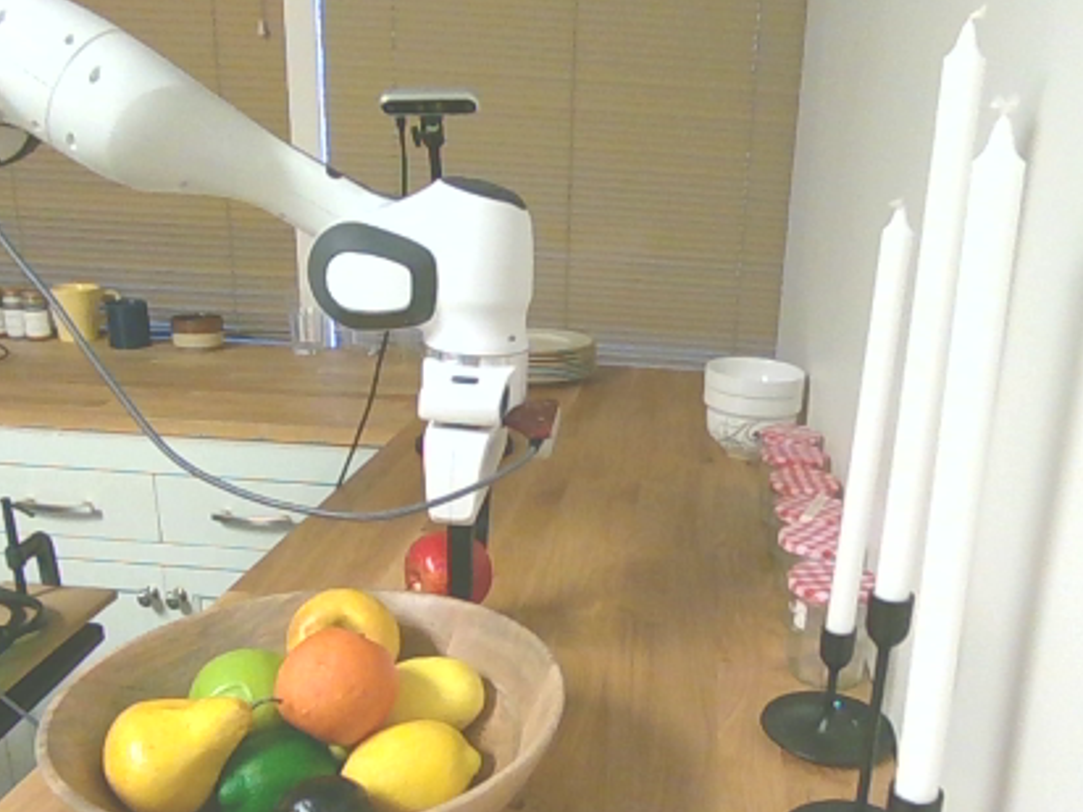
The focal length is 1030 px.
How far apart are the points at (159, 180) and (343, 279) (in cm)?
18.0
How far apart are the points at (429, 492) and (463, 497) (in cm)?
2.7
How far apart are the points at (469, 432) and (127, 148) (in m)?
0.34
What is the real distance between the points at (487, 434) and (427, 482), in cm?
5.9
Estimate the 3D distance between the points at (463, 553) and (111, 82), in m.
0.45
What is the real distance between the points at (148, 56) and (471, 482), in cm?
41.1
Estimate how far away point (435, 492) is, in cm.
79.8
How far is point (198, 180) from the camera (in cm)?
85.4
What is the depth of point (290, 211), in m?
0.91
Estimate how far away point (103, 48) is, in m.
0.77
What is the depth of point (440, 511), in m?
0.80
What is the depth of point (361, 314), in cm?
80.1
